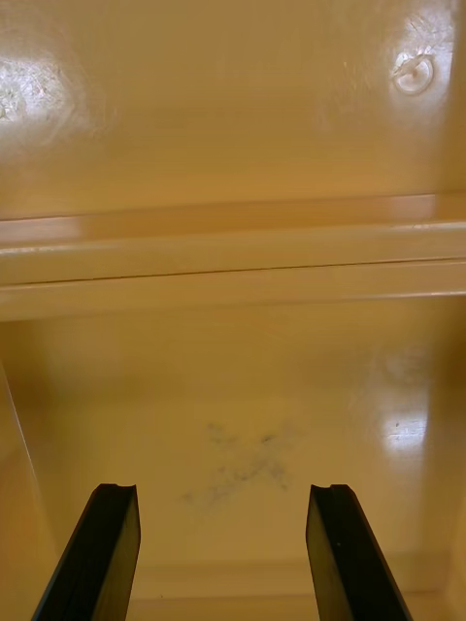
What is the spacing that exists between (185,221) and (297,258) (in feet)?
0.17

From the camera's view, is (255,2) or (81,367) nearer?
(255,2)

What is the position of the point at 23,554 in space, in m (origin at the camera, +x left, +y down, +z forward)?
(0.131, 0.159, 0.247)

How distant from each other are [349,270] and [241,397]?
0.400 feet

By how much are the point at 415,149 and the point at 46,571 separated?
1.179 feet

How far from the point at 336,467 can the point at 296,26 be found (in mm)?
255

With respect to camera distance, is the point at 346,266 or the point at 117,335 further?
the point at 117,335

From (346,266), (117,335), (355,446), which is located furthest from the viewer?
(355,446)

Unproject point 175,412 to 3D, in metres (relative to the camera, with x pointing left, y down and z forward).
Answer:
(0.031, 0.065, 0.243)

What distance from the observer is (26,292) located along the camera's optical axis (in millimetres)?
150

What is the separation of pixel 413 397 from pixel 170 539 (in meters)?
0.20

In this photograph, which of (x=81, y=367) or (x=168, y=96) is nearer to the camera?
(x=168, y=96)

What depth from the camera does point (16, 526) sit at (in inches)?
9.50

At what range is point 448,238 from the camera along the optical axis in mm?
143

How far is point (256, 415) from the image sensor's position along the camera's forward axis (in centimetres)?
24.5

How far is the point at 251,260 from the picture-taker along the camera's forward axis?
5.76 inches

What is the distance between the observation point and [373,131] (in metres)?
0.19

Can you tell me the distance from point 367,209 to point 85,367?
17.9 cm

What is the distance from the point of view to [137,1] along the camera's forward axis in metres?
0.17

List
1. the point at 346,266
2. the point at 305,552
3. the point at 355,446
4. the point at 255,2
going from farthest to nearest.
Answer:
the point at 305,552
the point at 355,446
the point at 255,2
the point at 346,266

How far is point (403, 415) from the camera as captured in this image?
0.25 metres

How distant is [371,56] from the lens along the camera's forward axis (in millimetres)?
178

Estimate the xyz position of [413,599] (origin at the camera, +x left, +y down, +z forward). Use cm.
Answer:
(-14.8, 22.8, 29.8)
